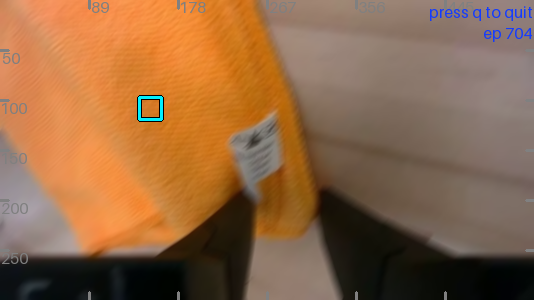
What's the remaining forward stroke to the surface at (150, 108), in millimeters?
13 millimetres
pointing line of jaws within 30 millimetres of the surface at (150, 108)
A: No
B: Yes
A
